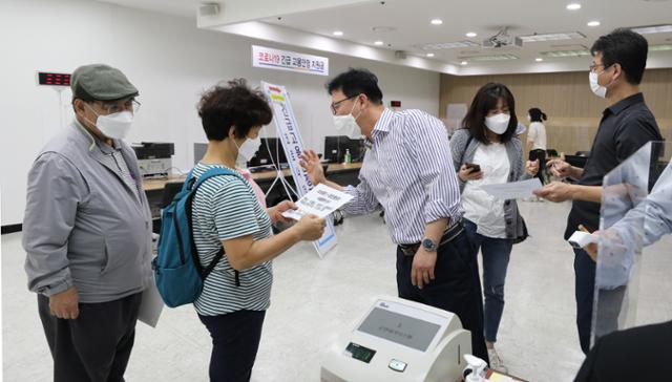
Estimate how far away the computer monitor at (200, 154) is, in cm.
548.4
